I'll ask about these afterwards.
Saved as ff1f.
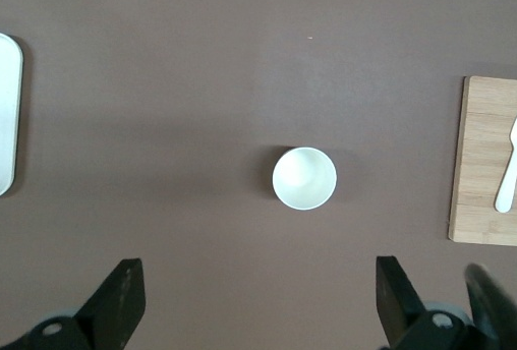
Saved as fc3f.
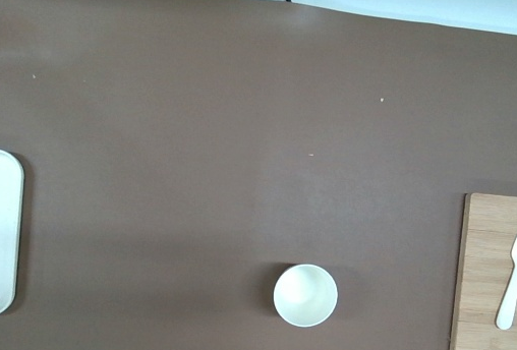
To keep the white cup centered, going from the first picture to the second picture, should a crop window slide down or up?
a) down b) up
a)
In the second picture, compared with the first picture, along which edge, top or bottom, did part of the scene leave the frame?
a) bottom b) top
a)
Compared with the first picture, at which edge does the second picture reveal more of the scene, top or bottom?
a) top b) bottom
a)
